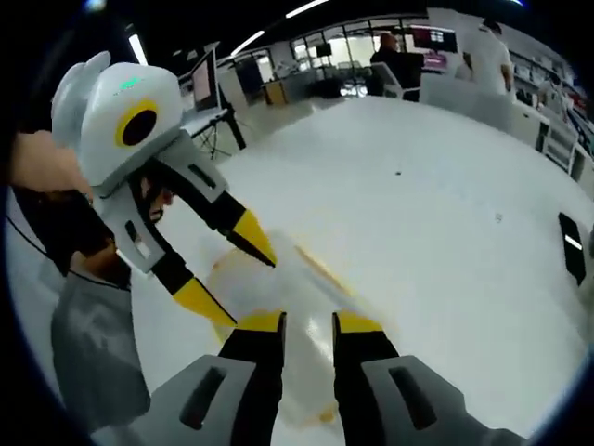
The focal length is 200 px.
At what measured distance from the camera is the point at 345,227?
0.280m

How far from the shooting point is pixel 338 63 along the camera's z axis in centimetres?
355.2

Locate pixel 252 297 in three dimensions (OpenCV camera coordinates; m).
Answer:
(-0.068, 0.093, 0.237)

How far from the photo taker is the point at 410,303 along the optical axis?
0.184 m

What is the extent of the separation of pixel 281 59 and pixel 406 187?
548.9cm

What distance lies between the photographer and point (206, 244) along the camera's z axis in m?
0.328

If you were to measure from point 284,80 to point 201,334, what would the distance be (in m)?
5.079

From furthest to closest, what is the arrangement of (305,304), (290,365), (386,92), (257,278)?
(386,92) > (257,278) > (305,304) > (290,365)

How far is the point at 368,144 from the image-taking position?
43.6cm

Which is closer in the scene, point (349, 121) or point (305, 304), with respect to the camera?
point (305, 304)

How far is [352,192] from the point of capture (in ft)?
1.070

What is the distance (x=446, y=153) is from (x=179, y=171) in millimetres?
496

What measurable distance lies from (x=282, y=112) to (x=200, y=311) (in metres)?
4.485

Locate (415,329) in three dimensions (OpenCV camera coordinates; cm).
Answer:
(11.5, 10.9, 16.3)

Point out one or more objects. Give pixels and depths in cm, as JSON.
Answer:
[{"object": "container", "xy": [278, 284], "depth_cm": 24.3}, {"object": "yellow latch", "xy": [320, 270], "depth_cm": 24.2}]

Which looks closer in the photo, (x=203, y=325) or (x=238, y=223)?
(x=238, y=223)

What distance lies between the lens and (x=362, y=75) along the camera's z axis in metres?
3.388

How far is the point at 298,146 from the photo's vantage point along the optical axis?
510 millimetres
